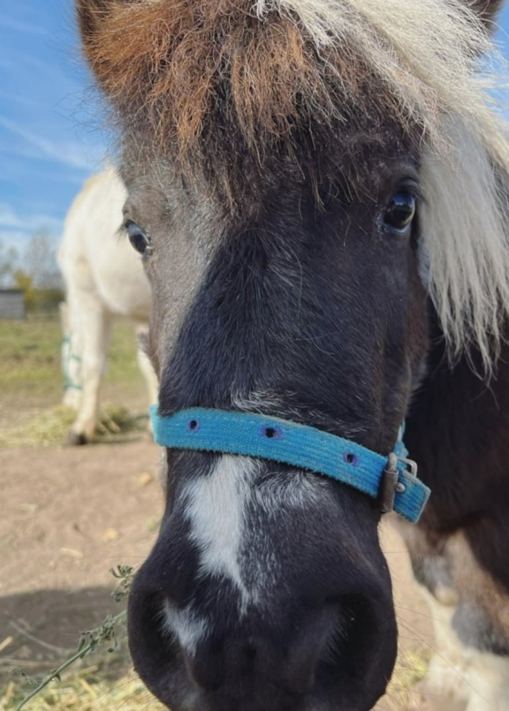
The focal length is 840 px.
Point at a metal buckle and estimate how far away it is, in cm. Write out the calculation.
Location: (393, 481)
Edges: (381, 512), (403, 457)
Size in pixels = √((403 - 381)² + (512 - 457)²) = 59 px
Real size ≈ 3.6 cm
Depth = focal length × real size / size in pixels = 840 × 3.6 / 59 = 51.3 cm
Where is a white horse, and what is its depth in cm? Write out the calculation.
Location: (98, 296)
Edges: (83, 443), (109, 168)
Size in pixels = √((109 - 83)² + (443 - 168)²) = 276 px
Real size ≈ 57.0 cm
Depth = focal length × real size / size in pixels = 840 × 57.0 / 276 = 173.5 cm
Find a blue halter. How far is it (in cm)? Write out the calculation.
Location: (297, 452)
Edges: (150, 412), (428, 488)
Size in pixels = √((428 - 150)² + (488 - 412)²) = 288 px
Real size ≈ 15.8 cm
Depth = focal length × real size / size in pixels = 840 × 15.8 / 288 = 46.1 cm
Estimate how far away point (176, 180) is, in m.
0.548
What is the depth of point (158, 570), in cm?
43.0
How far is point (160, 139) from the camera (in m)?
0.546
